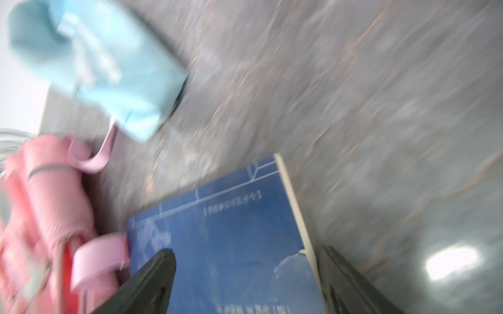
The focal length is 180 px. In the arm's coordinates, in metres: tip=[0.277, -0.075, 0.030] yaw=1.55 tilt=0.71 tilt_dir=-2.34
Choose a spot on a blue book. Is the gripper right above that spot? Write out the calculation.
Blue book: at (231, 244)
Where the gripper would land: (259, 242)
Error right in the picture ≈ -0.021 m
Error up in the picture ≈ -0.006 m
Picture right, in the arm's axes = (cos(yaw), sin(yaw)) = (cos(1.55), sin(1.55)) = (0.021, 1.000)
Picture up, in the arm's axes = (-sin(yaw), cos(yaw)) = (-1.000, 0.021)
Move = error right × picture right + error up × picture up = -0.021 × (0.021, 1.000) + (-0.006) × (-1.000, 0.021) = (0.006, -0.021) m
Target = tip + move = (0.277, -0.075) + (0.006, -0.021) = (0.283, -0.096) m
Distance to move = √(0.006² + (-0.021)²) = 0.022 m
Lined up (within 0.02 m)? 0.022 ≥ 0.02, so no
